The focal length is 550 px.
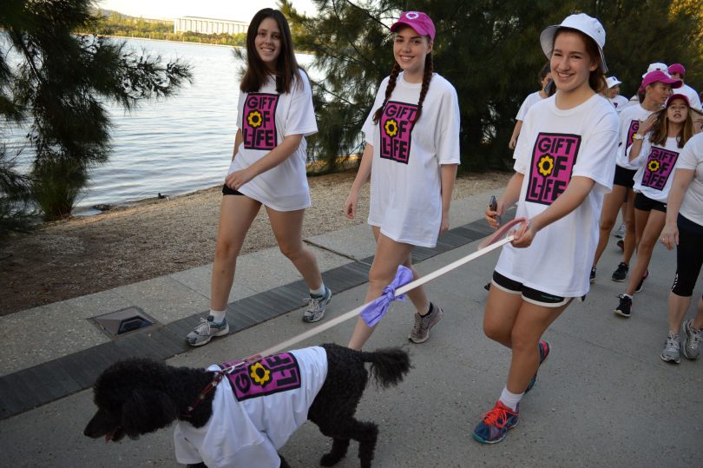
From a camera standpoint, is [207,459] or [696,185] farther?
[696,185]

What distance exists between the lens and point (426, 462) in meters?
2.78

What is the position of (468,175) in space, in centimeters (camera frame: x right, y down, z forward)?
(240, -120, 1131)

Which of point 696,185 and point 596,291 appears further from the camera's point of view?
point 596,291

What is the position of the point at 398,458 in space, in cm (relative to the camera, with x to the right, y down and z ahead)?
(24, 114, 281)

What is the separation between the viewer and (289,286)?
4.75 metres

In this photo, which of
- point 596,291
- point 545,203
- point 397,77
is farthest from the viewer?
point 596,291

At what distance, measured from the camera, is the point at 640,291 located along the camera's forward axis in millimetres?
5254

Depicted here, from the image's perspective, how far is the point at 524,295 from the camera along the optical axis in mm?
2811

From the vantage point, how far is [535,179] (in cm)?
281

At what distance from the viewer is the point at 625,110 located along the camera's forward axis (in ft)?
18.7

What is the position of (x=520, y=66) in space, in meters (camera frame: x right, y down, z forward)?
(3.25, -3.22, 10.57)

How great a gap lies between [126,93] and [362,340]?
4.80m

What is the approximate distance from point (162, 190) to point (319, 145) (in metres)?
4.05

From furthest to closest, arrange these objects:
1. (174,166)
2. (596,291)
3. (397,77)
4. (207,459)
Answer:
(174,166)
(596,291)
(397,77)
(207,459)

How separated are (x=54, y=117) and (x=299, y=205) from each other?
12.7 ft

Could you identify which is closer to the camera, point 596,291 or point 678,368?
point 678,368

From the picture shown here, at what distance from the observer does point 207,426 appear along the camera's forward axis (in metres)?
2.06

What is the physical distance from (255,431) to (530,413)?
1.84m

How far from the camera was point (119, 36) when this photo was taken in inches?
264

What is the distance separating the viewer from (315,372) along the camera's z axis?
2305 millimetres

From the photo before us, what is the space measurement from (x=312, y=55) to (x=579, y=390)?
920cm

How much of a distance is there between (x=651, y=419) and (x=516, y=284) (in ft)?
4.21
